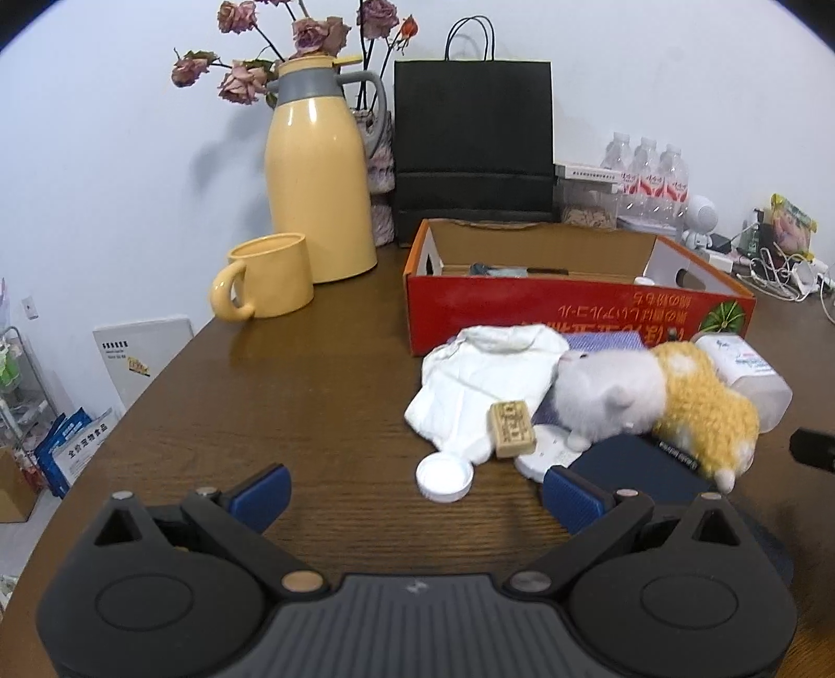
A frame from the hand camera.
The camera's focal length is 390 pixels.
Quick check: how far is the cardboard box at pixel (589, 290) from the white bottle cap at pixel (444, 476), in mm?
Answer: 182
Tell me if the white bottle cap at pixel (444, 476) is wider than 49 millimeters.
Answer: no
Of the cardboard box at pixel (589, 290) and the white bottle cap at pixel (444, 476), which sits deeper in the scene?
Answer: cardboard box
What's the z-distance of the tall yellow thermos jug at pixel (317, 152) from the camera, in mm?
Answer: 405
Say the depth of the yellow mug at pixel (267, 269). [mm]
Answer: 385
